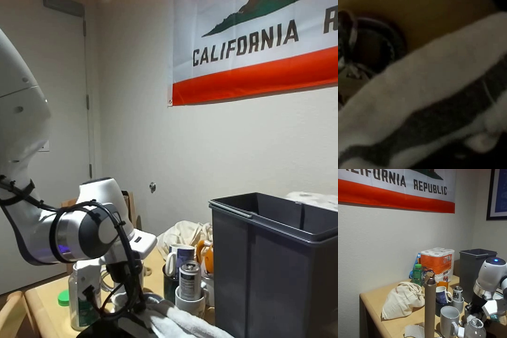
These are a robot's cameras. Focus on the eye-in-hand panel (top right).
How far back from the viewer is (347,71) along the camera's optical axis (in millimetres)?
198

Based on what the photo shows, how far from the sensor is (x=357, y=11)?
19.6 centimetres

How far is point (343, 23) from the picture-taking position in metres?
0.176

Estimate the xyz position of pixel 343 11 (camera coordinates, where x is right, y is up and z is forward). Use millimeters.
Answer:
(-42, 39, 188)

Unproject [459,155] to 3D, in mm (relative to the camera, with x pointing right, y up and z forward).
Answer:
(13, -24, 117)

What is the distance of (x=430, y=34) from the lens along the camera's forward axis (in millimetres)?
202

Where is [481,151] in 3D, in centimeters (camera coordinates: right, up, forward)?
(2.1, -2.4, 12.1)

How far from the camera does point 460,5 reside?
19.1 cm

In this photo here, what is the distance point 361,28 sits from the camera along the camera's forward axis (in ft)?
0.621

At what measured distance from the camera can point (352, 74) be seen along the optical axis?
0.197 m

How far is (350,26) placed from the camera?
17.9cm

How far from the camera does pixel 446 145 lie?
0.123 meters
